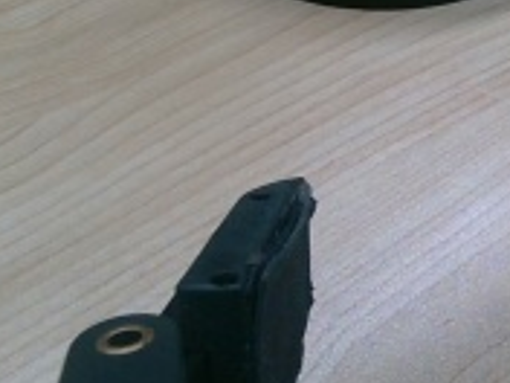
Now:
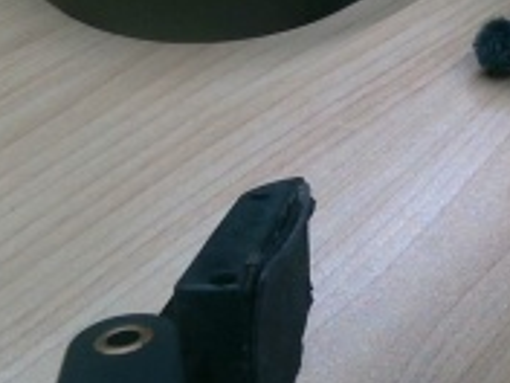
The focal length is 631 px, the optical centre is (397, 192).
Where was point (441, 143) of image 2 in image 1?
out of view
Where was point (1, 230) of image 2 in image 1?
[190, 149]
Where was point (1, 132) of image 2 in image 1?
[188, 68]
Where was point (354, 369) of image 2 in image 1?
[497, 300]
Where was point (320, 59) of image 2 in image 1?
[467, 33]
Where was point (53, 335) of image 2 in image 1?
hidden
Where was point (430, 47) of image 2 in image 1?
out of view
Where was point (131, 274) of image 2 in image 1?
hidden
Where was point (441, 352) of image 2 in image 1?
out of view
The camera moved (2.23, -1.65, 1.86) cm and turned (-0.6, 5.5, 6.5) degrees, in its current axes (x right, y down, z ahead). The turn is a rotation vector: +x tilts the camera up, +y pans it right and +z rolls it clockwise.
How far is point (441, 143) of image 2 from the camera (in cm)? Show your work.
Match in image 1: out of view, so can't triangulate
Depth ≈ 18.7 cm
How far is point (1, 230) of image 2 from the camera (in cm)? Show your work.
Match in image 1: (190, 149)
Lens distortion: small
Without the rotation = (190, 149) rotated by (0.6, -5.5, -6.5) degrees = (116, 169)
Shift in x = 116 − 1 = 115 px
Pixels from centre = 116 − 397 = -281 px
Depth = (focal length × move right − pixels from centre × move ahead) / shift = (631 × 2.23 − (-281) × 1.86) / 115 = (1407.13 − (-522.66)) / 115 = 1929.79 / 115 = 16.8 cm
